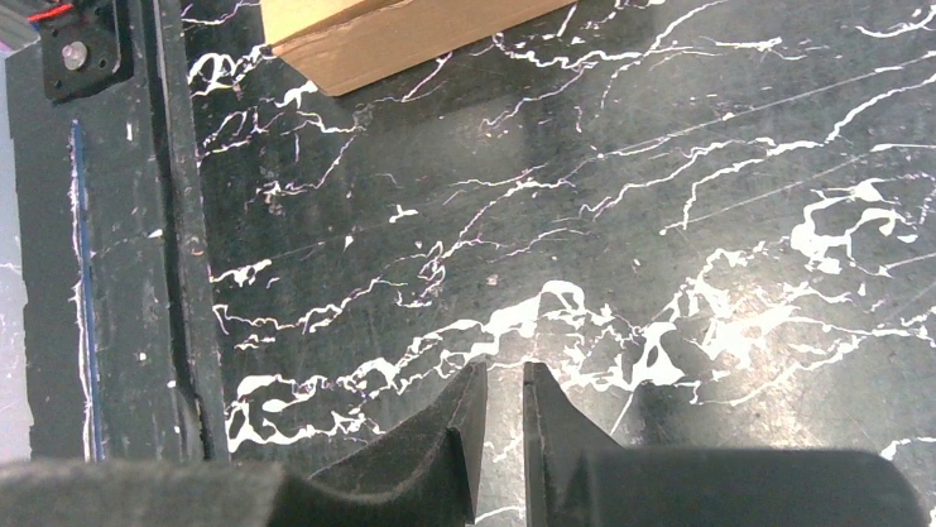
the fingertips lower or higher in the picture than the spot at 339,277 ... Lower.
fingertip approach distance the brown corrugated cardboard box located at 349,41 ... 7.4 inches.
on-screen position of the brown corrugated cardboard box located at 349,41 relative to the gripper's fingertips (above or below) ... Above.
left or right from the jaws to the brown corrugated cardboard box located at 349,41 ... Left.
